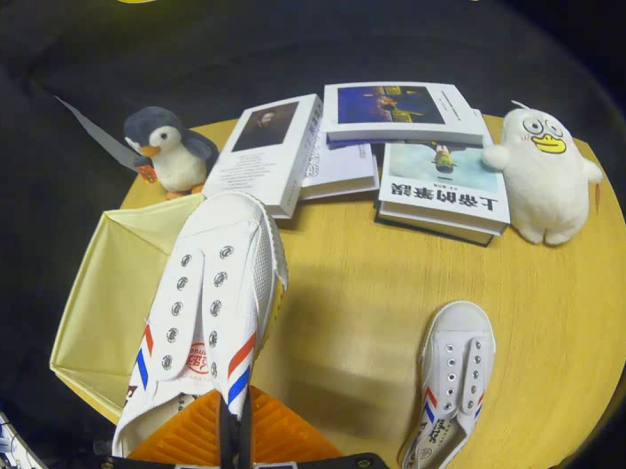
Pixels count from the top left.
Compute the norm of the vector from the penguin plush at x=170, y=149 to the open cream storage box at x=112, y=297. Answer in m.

About 0.296 metres

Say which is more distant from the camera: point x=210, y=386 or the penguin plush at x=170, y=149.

The penguin plush at x=170, y=149

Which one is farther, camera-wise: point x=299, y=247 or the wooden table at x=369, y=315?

Point x=299, y=247

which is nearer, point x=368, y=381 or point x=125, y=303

Point x=368, y=381

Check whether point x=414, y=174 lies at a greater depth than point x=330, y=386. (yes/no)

Yes

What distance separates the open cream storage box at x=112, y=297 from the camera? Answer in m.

About 0.338 metres

